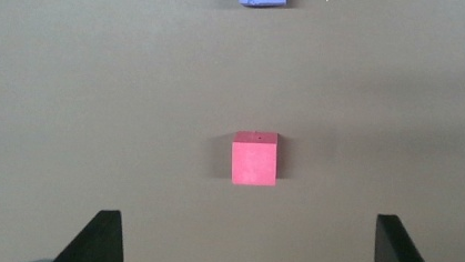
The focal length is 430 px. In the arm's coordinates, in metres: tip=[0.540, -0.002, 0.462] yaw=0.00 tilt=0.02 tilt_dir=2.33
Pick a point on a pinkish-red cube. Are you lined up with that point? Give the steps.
Pinkish-red cube: pixel (254, 159)
Going straight down, the gripper lands at: (275, 95)
Gap right in the picture ≈ -0.029 m
Gap up in the picture ≈ -0.080 m
Picture right, in the arm's axes = (cos(yaw), sin(yaw)) = (cos(0.00), sin(0.00)) = (1.000, 0.000)
Picture up, in the arm's axes = (-sin(yaw), cos(yaw)) = (0.000, 1.000)
Move = gap right · picture right + gap up · picture up = -0.029 · (1.000, 0.000) + (-0.080) · (0.000, 1.000) = (-0.029, -0.080) m
Goal = tip + move = (0.540, -0.002) + (-0.029, -0.080) = (0.511, -0.082) m
Distance to move = √((-0.029)² + (-0.080)²) = 0.085 m
Lined up (within 0.02 m)? 0.085 ≥ 0.02, so no
